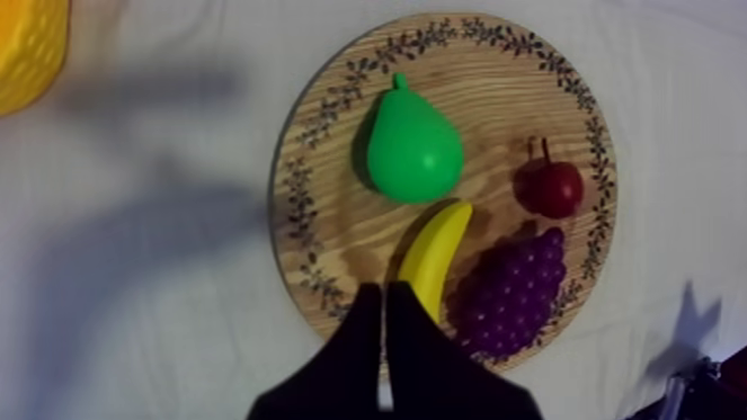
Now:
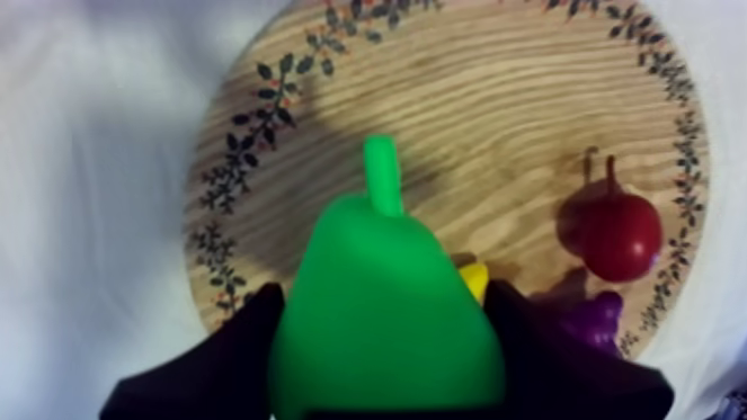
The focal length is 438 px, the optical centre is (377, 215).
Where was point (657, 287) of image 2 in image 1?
[589, 243]
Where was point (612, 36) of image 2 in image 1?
[541, 68]
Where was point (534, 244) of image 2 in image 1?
[499, 198]
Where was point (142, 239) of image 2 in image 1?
[242, 168]
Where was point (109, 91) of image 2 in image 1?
[241, 64]
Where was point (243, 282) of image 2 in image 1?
[315, 201]
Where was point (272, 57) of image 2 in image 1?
[355, 58]
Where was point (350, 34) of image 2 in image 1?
[399, 53]
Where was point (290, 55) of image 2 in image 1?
[365, 59]
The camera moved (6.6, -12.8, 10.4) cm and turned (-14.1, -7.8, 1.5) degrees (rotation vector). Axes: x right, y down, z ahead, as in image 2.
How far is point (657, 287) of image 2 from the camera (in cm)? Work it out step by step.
Same point in image 1: (589, 243)
Lens distortion: too large to triangulate
Estimated depth ≈ 27.0 cm
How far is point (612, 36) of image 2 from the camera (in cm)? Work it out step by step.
Same point in image 1: (541, 68)
Lens distortion: too large to triangulate
Estimated depth ≈ 20.0 cm
